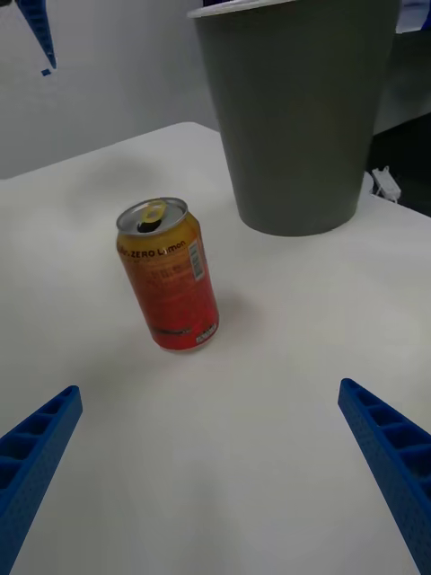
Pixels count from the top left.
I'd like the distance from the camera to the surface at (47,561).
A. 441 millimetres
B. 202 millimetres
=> B.
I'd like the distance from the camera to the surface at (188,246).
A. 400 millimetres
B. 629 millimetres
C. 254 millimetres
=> C.
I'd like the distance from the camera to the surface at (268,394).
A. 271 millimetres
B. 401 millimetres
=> A.
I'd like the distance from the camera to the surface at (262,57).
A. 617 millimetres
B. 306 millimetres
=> B.
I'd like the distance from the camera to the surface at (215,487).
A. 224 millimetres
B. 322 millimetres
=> A.
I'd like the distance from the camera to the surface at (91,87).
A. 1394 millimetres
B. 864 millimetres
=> A.
